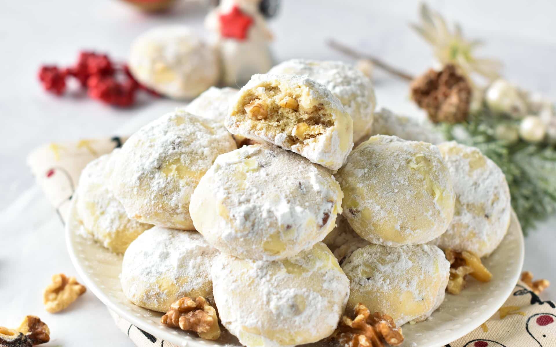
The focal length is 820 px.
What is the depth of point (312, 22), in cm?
50.1
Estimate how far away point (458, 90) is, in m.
0.354
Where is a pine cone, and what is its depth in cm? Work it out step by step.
Pixel: (442, 94)
Edge pixels: (416, 77), (468, 111)
Size in pixels = sqrt((468 - 416)^2 + (111 - 77)^2) = 62 px
True size ≈ 2.7 cm
Depth = focal length * true size / size in pixels = 820 * 2.7 / 62 = 35.7 cm
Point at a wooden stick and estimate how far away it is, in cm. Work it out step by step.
Pixel: (369, 57)
Edge pixels: (327, 41), (412, 79)
Size in pixels = sqrt((412 - 327)^2 + (79 - 41)^2) = 93 px
True size ≈ 5.0 cm
Depth = focal length * true size / size in pixels = 820 * 5.0 / 93 = 44.1 cm
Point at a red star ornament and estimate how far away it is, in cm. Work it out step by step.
Pixel: (235, 24)
Edge pixels: (220, 27), (252, 20)
Size in pixels = sqrt((252 - 220)^2 + (27 - 20)^2) = 33 px
True size ≈ 1.6 cm
Depth = focal length * true size / size in pixels = 820 * 1.6 / 33 = 39.8 cm
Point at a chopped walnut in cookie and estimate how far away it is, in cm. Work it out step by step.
Pixel: (193, 317)
Edge pixels: (169, 309), (219, 327)
Size in pixels = sqrt((219 - 169)^2 + (327 - 309)^2) = 53 px
True size ≈ 1.6 cm
Depth = focal length * true size / size in pixels = 820 * 1.6 / 53 = 24.8 cm
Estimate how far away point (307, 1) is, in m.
0.527
